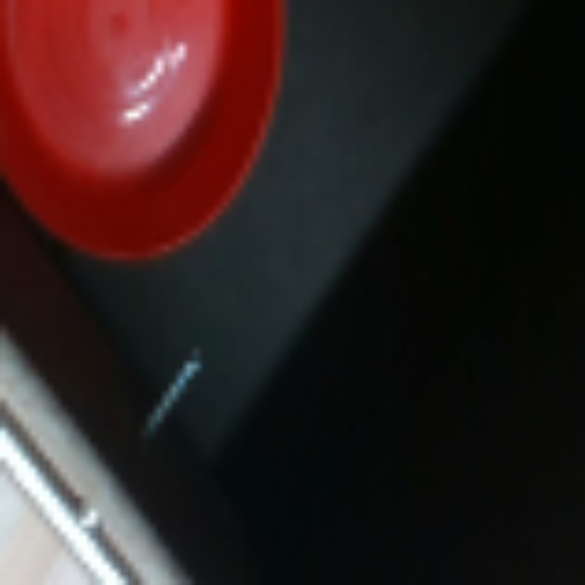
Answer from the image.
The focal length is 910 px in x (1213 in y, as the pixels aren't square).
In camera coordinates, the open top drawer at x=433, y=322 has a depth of 42 centimeters.
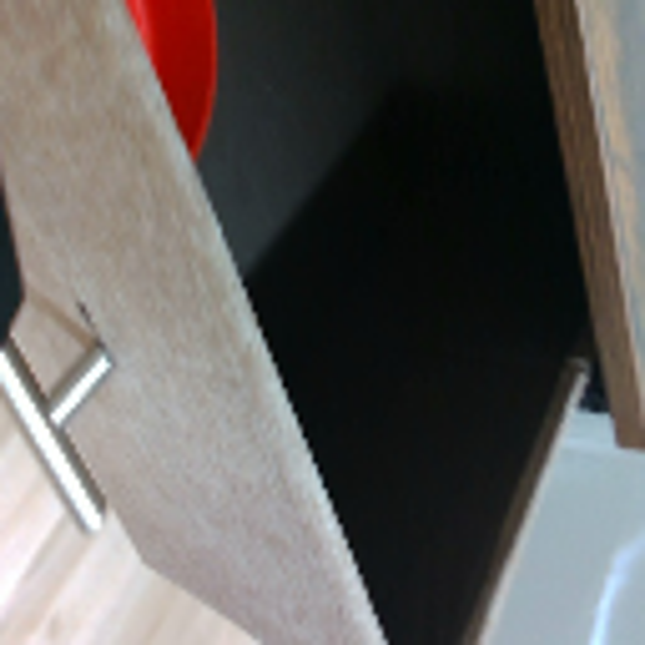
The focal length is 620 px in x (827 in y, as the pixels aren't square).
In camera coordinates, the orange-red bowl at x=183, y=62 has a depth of 31 centimeters.
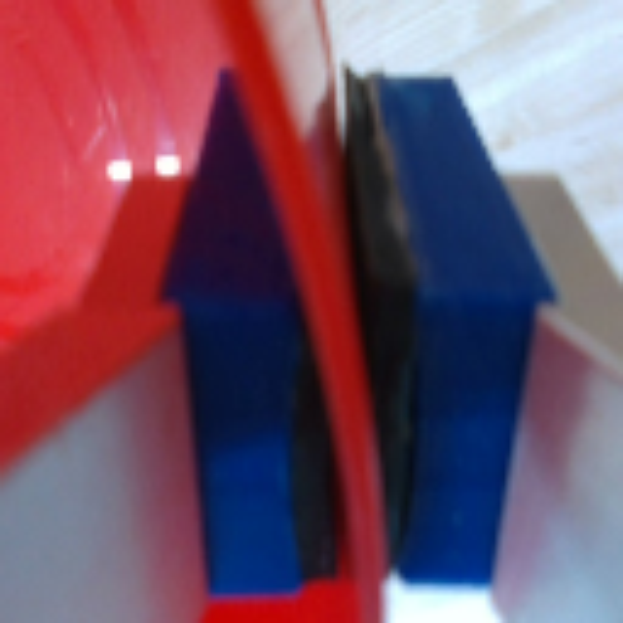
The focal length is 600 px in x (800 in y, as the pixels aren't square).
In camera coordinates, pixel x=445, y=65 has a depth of 23 centimeters.
